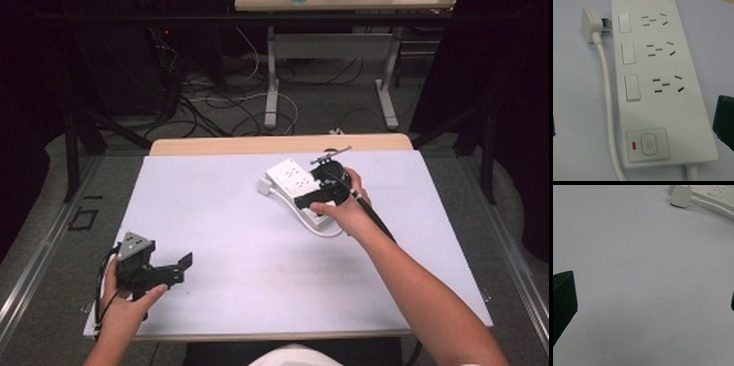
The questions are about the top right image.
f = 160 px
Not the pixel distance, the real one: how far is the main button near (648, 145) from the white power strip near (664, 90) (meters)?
~0.057 m.

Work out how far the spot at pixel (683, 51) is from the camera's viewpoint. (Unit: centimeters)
~19.3 cm.

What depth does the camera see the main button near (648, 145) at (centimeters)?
~15.3 cm.

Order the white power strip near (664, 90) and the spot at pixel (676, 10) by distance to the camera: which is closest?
The white power strip near (664, 90).

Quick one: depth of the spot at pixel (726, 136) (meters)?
~0.092 m.

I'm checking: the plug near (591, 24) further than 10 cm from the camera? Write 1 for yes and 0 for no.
1

